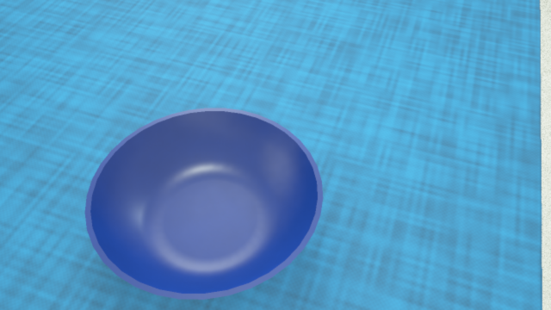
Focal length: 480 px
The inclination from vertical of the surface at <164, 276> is 47°.
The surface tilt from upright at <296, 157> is 31°.
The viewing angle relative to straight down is 41°.
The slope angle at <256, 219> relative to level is 0°.
